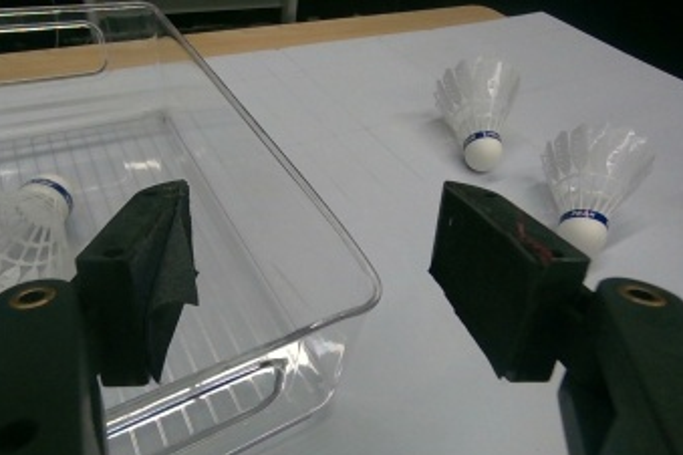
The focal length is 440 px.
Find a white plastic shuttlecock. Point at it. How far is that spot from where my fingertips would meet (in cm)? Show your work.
Where the fingertips would meet: pixel (312, 223), depth ≈ 10.8 cm
White plastic shuttlecock: pixel (595, 158), depth ≈ 26.5 cm
Ahead = object depth - fingertip depth = 26.5 - 10.8 = 15.7 cm
Right of the fingertips ≈ 18.0 cm
Down from the fingertips ≈ -4.7 cm
Straight-line distance = sqrt(ahead^2 + right^2 + down^2) = sqrt(15.7^2 + 18.0^2 + (-4.7)^2) = 24.3 cm
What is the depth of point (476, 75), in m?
0.318
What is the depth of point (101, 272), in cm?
7.4
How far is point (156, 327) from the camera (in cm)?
8.4
